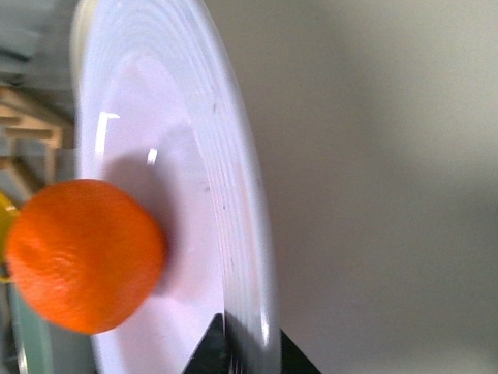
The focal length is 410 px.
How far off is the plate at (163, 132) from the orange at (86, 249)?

~2.4 inches

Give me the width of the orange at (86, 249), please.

Probably around 2.5 inches.

